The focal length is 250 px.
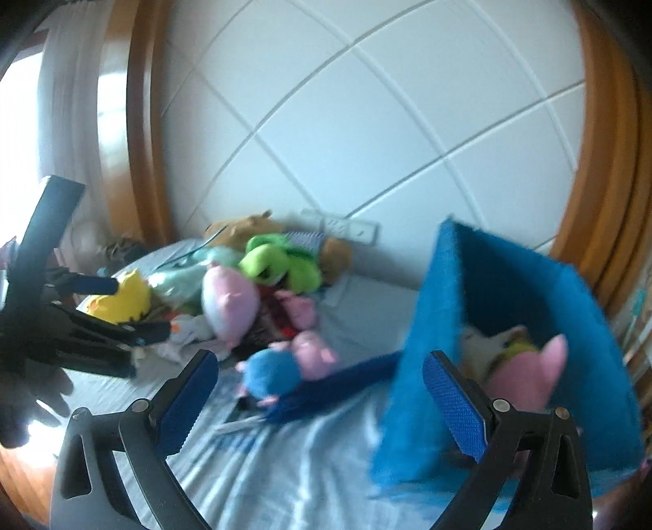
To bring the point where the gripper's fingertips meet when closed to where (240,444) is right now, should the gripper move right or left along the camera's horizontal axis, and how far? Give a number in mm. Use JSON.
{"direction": "left", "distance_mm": 148}

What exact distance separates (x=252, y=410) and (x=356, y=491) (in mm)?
251

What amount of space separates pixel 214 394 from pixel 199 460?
5.99 inches

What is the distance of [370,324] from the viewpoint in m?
0.649

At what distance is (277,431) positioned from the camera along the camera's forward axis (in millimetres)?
399

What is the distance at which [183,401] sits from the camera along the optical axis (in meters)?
0.073

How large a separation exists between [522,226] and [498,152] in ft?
0.814

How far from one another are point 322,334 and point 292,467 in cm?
32.5

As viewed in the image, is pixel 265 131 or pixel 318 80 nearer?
pixel 318 80

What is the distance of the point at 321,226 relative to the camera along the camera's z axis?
0.819 m

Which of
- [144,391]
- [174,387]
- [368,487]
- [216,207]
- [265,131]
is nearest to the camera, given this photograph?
[174,387]

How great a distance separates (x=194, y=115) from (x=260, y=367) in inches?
35.50

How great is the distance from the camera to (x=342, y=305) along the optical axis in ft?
2.307

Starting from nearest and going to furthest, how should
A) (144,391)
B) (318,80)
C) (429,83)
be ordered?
(144,391), (429,83), (318,80)

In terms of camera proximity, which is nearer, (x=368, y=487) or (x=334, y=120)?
(x=368, y=487)

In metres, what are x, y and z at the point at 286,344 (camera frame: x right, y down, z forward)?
(-0.069, 0.133, 0.492)

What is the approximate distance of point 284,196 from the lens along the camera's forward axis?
80.8 centimetres

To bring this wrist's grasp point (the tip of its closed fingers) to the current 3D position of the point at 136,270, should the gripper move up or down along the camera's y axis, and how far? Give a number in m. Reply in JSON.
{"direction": "up", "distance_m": 0.056}

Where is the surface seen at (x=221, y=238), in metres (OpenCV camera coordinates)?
(-0.308, -0.123, 0.737)

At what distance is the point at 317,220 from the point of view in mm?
812

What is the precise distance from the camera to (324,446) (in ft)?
1.248

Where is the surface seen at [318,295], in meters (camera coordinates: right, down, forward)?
(-0.007, 0.049, 0.696)

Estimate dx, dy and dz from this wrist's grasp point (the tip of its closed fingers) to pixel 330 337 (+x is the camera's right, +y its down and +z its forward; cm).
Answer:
(2.3, 10.8, 47.0)

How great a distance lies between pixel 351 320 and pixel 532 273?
1.704ft

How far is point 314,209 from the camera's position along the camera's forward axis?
80.4 centimetres

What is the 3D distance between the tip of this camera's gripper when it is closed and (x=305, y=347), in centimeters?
36.6

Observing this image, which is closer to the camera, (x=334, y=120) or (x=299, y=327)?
(x=299, y=327)
